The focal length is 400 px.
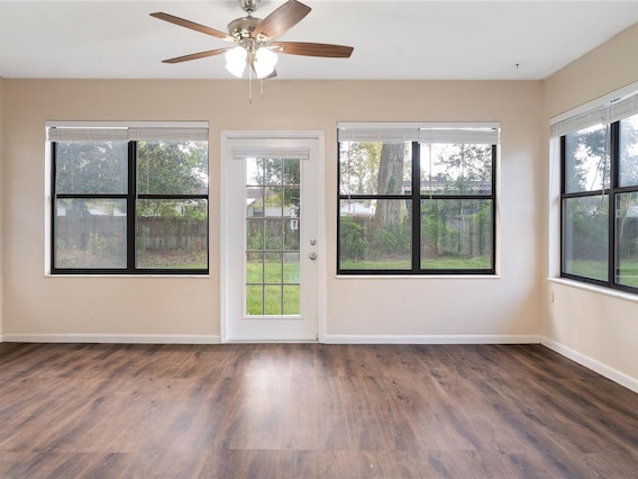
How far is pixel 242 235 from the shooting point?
162 inches

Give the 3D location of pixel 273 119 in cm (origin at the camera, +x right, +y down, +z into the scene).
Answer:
(-46, -120, 404)

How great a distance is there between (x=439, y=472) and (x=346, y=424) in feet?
2.08

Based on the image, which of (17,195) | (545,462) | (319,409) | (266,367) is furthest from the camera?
(17,195)

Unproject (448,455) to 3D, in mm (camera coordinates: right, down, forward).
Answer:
(680, 1134, 2110)

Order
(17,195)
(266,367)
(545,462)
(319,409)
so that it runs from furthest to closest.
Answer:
(17,195) > (266,367) > (319,409) > (545,462)

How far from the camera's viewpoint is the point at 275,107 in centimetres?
404

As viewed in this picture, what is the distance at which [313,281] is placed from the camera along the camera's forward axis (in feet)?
13.5

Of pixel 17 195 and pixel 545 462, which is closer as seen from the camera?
pixel 545 462

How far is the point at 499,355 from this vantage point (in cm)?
372

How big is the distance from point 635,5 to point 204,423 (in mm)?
3885

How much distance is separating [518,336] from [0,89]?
576 centimetres

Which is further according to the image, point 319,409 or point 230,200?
point 230,200

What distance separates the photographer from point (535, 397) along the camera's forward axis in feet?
9.28

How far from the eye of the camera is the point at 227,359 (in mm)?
3607

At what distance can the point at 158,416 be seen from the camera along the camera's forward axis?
8.27ft

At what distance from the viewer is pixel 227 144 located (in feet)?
13.4

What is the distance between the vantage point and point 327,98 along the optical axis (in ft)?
13.3

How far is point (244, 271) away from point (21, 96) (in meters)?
2.84

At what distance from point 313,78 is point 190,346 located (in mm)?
2923

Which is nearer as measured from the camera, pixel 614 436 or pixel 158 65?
pixel 614 436

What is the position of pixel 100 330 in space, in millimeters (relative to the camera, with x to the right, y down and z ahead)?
(-2229, 921, 4081)

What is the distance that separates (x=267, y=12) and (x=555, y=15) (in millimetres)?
2009
